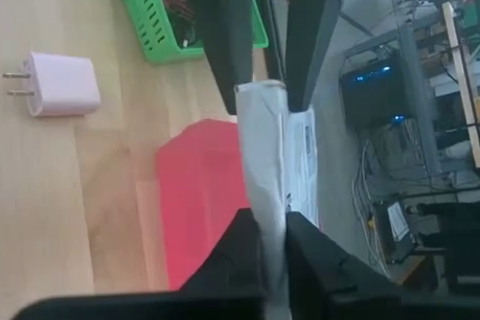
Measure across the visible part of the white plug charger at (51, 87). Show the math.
Actual size ≈ 4.3 cm
Edge pixels: (51, 54), (51, 116)
Apparent size = 116 - 54 = 62 px
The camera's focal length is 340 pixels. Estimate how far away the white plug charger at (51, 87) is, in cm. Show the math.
Depth = focal length · actual size / apparent size = 340 · 4.3 / 62 = 23.6 cm
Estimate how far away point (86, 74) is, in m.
0.26
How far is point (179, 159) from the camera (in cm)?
29.1
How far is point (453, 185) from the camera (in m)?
3.08
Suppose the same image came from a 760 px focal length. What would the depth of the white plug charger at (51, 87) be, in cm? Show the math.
Depth = focal length · actual size / apparent size = 760 · 4.3 / 62 = 52.7 cm
